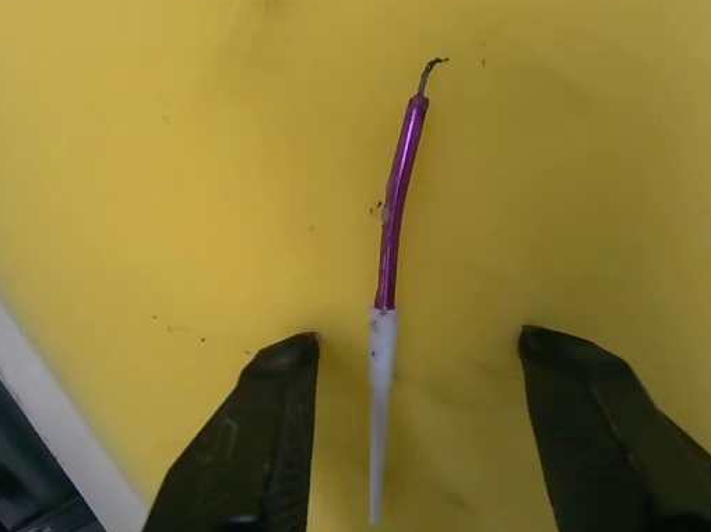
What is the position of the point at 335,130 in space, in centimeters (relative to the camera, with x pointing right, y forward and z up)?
(-0.3, 9.5, 2.3)

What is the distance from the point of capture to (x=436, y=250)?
0.321ft

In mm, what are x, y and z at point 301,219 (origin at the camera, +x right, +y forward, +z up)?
(-10, 98, 8)

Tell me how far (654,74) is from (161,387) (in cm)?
10.7

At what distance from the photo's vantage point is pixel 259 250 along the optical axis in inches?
3.94

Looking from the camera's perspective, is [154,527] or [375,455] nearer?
[154,527]

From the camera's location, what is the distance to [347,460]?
0.346 ft

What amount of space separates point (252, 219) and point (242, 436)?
0.144 ft

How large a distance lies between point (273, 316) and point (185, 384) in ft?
0.077

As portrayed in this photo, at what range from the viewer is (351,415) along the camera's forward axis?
0.104 meters

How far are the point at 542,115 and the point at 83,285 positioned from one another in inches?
3.56

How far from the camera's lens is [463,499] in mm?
105

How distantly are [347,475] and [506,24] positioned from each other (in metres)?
0.087

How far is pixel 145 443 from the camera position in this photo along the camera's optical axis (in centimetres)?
11.1

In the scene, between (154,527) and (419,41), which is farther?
(419,41)

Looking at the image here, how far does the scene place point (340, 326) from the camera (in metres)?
0.101

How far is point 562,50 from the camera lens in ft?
0.298

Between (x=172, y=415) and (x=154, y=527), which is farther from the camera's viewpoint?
(x=172, y=415)

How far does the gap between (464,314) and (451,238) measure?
15mm

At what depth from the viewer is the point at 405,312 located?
0.100 meters

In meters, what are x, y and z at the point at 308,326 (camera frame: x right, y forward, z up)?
(-0.009, 0.102, -0.011)
